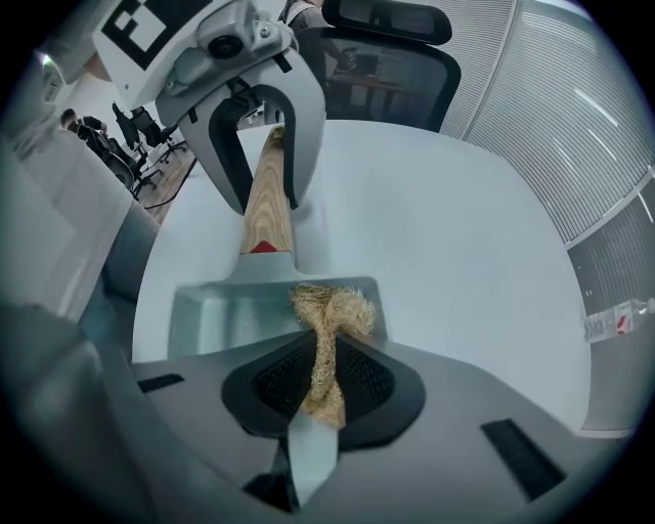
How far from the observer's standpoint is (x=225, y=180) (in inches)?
3.85

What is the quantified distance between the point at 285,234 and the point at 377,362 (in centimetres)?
9.5

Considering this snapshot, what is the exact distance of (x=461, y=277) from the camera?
5.24 inches

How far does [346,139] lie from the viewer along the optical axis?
0.234 m

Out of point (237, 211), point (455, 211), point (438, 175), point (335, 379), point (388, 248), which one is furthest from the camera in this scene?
point (438, 175)

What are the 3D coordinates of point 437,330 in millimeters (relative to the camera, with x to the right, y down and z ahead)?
(93, 61, 112)

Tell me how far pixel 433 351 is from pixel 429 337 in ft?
0.043

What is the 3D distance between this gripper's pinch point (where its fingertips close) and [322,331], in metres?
0.002

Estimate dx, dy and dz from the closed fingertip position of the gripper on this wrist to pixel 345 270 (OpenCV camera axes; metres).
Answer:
(0.020, -0.043, 0.029)

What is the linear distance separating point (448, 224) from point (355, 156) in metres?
0.165

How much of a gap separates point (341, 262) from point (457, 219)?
0.168 metres

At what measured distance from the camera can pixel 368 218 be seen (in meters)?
0.160

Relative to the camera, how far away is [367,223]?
15.7cm

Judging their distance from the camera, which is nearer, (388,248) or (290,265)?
(290,265)

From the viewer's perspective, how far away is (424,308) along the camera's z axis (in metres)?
0.121

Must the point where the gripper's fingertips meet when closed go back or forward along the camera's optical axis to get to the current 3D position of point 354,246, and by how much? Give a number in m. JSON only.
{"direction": "forward", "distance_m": 0.039}

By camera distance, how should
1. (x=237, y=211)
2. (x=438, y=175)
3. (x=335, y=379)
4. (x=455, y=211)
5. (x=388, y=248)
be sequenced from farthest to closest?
(x=438, y=175) > (x=455, y=211) > (x=388, y=248) > (x=237, y=211) > (x=335, y=379)

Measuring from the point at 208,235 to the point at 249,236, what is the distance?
0.090m

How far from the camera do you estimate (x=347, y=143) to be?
8.92 inches

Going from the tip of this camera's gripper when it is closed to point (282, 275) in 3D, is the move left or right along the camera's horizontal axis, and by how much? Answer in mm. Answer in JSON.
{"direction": "left", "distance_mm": 25}

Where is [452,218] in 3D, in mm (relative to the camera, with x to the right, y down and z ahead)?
(157, -53, 166)

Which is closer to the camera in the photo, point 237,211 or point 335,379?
point 335,379

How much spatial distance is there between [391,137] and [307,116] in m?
0.271

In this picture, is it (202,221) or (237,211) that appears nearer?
(237,211)

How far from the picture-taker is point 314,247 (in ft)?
0.473

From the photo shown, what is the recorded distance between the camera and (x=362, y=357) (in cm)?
7.2

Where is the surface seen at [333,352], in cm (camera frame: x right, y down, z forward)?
(0.2, 6.6, 10.0)
